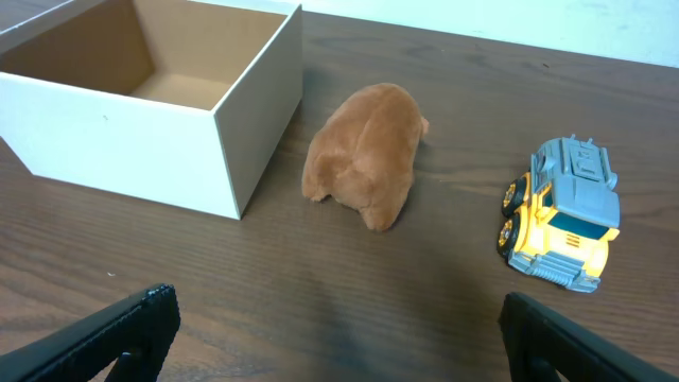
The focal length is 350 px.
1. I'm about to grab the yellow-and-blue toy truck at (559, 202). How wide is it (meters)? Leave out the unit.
0.09
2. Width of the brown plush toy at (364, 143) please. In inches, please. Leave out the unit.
3
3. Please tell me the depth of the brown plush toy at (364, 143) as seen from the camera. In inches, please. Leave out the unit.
9
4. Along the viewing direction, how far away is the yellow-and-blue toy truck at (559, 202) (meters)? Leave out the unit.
0.22
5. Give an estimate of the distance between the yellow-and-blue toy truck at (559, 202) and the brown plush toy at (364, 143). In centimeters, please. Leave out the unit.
13
